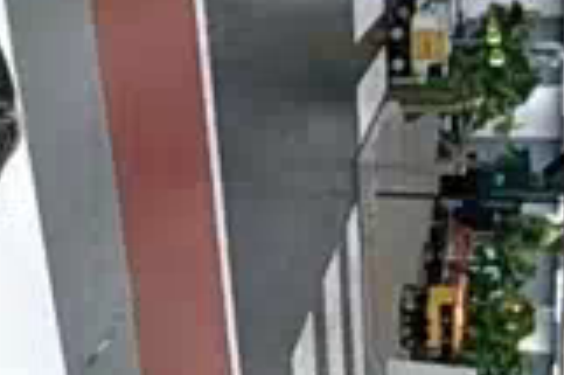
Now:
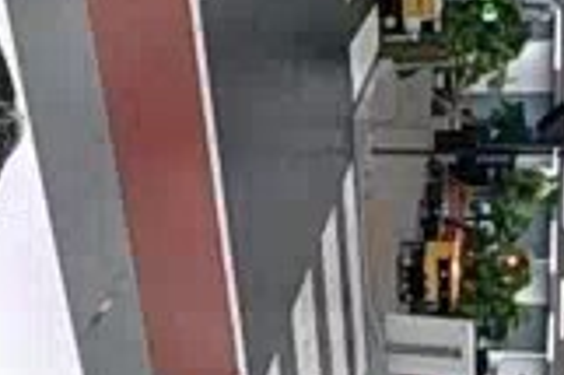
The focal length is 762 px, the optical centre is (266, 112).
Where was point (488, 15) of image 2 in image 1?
[496, 61]
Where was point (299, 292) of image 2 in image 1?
[299, 335]
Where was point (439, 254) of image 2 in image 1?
[442, 299]
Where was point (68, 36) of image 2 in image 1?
[77, 74]
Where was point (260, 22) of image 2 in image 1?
[269, 63]
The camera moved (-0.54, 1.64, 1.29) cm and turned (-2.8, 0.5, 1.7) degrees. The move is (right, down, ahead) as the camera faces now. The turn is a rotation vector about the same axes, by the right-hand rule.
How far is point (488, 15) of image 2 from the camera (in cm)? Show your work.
Match in image 1: (496, 61)
Lens distortion: small
Corrected for the turn = (496, 61) rotated by (2.8, -0.5, -1.7) degrees = (488, 17)
Parallax in y = 17 − 15 = 2 px, too small to triangulate
Depth by eye ≈ 904.0 cm
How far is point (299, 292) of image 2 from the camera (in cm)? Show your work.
Match in image 1: (299, 335)
Lens distortion: small
Corrected for the turn = (299, 335) rotated by (2.8, -0.5, -1.7) degrees = (298, 294)
Parallax in y = 294 − 292 = 2 px, too small to triangulate
Depth by eye ≈ 493.3 cm
